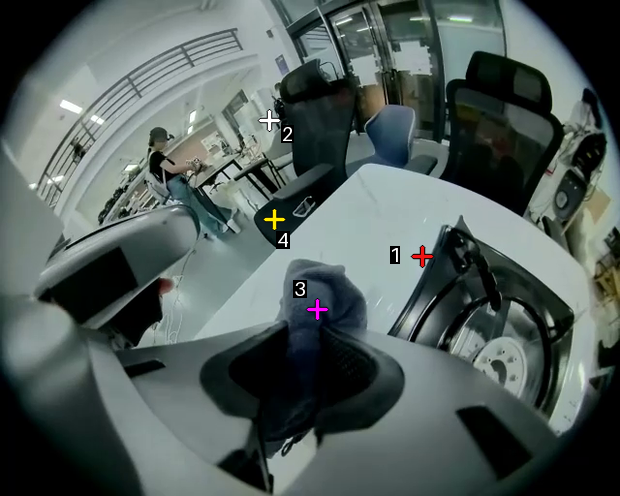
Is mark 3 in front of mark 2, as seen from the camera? Yes
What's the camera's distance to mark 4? About 87.3 cm
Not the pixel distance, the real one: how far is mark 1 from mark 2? About 452.8 cm
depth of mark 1 About 19.0 cm
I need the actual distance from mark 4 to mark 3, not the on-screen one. About 83.6 cm
